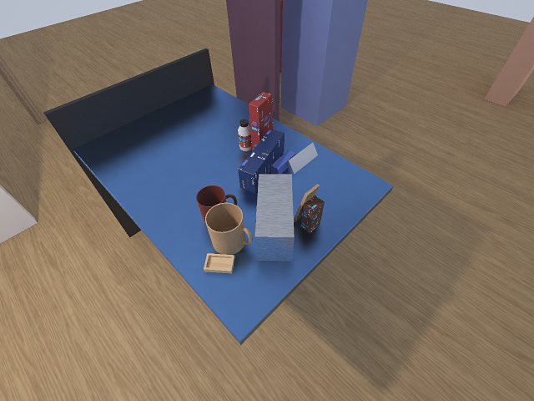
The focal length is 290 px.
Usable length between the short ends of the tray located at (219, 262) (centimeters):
6.4
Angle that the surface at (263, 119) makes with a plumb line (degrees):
0
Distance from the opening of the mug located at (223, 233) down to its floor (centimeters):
10.8
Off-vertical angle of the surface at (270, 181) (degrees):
90
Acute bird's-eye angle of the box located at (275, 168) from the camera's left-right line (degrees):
52
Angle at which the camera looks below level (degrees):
50
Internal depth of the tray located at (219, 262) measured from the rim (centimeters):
0.9
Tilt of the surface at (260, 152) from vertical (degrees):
90
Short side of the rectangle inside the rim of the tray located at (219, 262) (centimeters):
3.7
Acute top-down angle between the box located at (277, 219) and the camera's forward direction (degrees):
3
